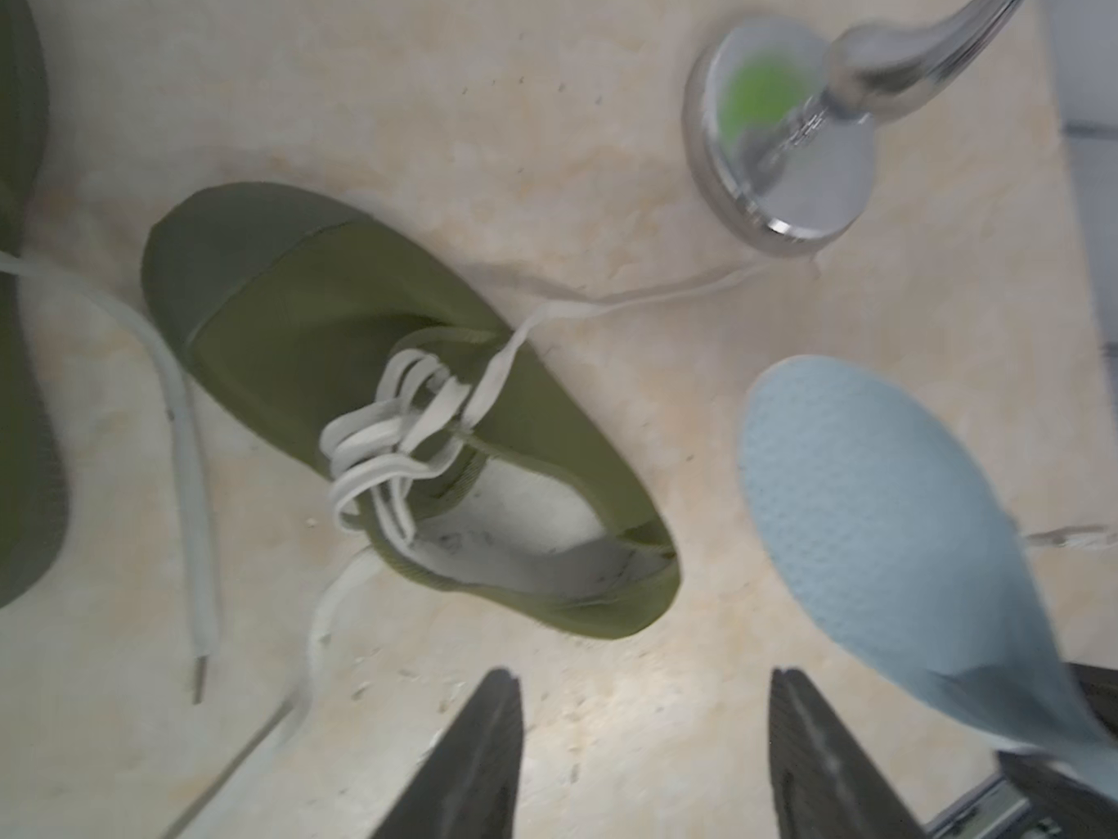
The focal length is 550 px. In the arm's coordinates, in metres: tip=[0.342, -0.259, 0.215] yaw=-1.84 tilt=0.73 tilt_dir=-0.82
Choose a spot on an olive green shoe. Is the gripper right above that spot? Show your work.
Olive green shoe: pixel (424, 409)
Where the gripper would land: (458, 534)
Error right in the image ≈ -0.026 m
Error up in the image ≈ 0.052 m
Image right, in the arm's axes = (cos(yaw), sin(yaw)) = (cos(-1.84), sin(-1.84)) = (-0.266, -0.964)
Image up, in the arm's axes = (-sin(yaw), cos(yaw)) = (0.964, -0.266)
Move = error right × image right + error up × image up = -0.026 × (-0.266, -0.964) + 0.052 × (0.964, -0.266) = (0.057, 0.011) m
Target = tip + move = (0.342, -0.259) + (0.057, 0.011) = (0.399, -0.248) m
Length of the move = √(0.057² + 0.011²) = 0.058 m
Lined up (within 0.02 m)? 0.058 ≥ 0.02, so no
